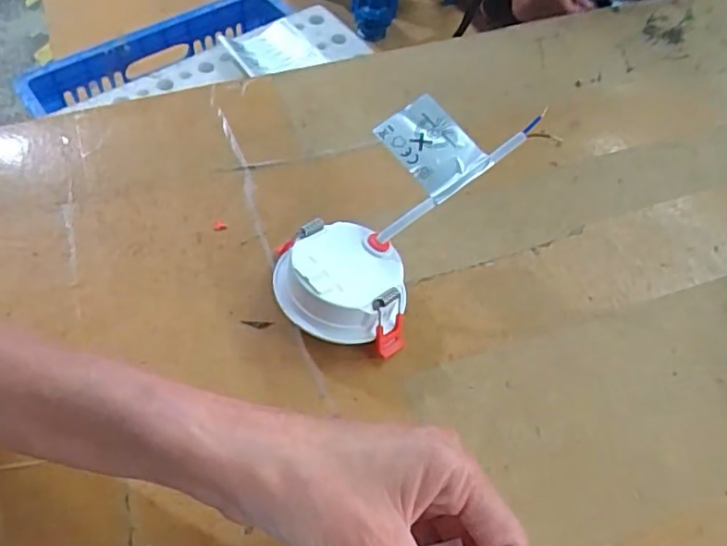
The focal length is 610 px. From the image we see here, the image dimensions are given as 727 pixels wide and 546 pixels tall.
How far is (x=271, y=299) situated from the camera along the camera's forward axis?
336 mm

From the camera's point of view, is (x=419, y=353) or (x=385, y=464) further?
(x=419, y=353)

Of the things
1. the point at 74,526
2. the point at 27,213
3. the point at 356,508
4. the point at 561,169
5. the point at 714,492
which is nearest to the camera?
the point at 356,508

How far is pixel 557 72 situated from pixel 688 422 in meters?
0.27

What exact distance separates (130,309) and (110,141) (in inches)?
5.05

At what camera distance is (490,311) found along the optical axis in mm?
345

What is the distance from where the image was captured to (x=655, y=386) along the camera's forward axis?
12.90 inches

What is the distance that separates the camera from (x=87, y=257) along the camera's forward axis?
0.35 meters

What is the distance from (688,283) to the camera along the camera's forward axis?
0.36 metres

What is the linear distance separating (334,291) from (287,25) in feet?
2.72

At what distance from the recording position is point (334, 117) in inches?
16.17

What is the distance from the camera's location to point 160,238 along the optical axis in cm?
35.6

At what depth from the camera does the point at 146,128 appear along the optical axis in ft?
1.34

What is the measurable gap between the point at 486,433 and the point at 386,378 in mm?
58

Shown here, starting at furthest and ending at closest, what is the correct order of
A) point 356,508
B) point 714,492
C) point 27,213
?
point 27,213, point 714,492, point 356,508

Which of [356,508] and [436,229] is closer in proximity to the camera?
[356,508]

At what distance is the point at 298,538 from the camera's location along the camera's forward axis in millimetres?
201

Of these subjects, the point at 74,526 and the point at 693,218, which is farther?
the point at 693,218

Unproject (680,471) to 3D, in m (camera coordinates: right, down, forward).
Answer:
(0.157, 0.098, 0.302)

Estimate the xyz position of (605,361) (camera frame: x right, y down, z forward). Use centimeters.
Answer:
(13.2, 4.8, 33.4)

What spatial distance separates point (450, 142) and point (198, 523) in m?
0.23

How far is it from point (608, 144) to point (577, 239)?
0.281 feet

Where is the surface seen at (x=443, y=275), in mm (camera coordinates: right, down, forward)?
(47, 1, 357)
